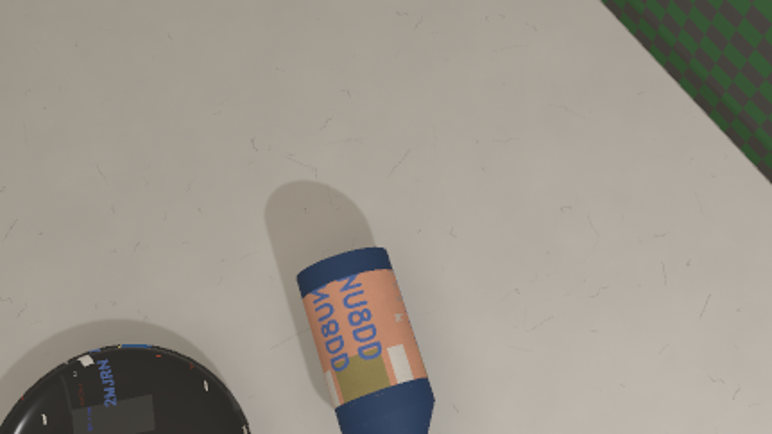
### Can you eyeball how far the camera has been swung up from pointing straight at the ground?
Approximately 16 deg

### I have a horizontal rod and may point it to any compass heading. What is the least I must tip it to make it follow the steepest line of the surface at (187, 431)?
Approximately 0 deg

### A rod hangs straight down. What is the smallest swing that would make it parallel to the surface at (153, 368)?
Approximately 66 deg

